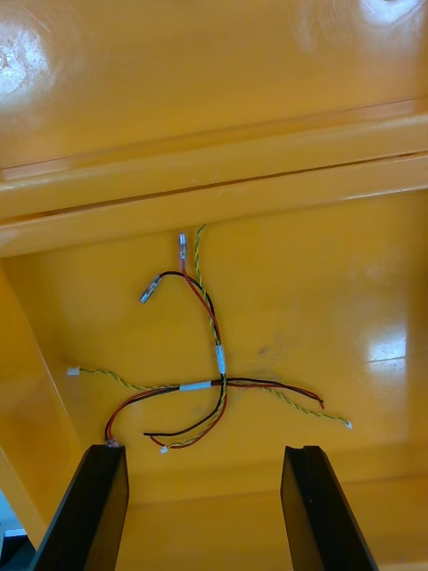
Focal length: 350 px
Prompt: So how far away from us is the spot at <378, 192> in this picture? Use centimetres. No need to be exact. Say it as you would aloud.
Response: Fifteen centimetres

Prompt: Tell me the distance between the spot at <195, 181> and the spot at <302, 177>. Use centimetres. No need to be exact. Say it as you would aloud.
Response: Four centimetres

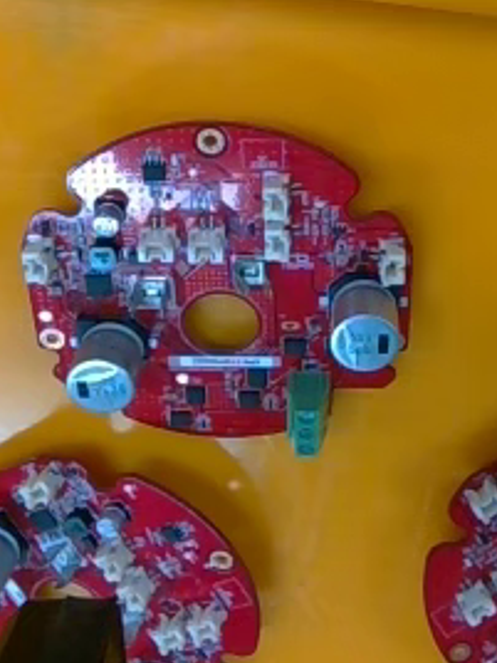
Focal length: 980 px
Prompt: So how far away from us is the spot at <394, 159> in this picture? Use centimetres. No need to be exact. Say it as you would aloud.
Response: Twenty-three centimetres

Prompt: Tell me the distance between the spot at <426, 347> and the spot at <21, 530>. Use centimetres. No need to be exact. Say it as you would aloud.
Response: Twelve centimetres

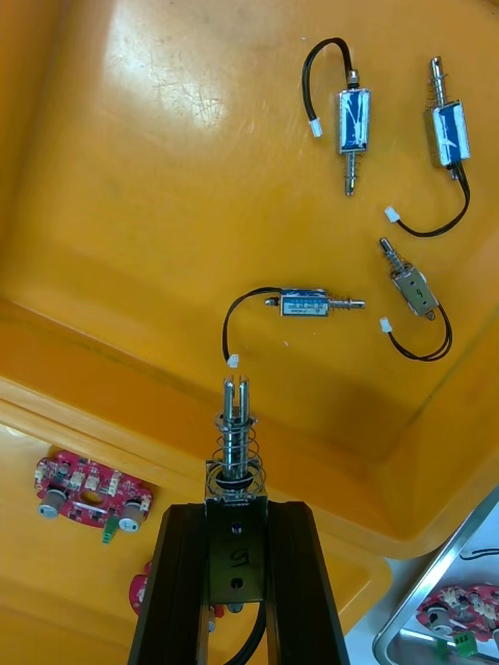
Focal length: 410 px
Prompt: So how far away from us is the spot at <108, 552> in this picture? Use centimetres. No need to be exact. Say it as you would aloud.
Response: Thirty-five centimetres

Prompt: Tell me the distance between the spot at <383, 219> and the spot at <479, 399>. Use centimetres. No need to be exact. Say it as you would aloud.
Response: Twelve centimetres

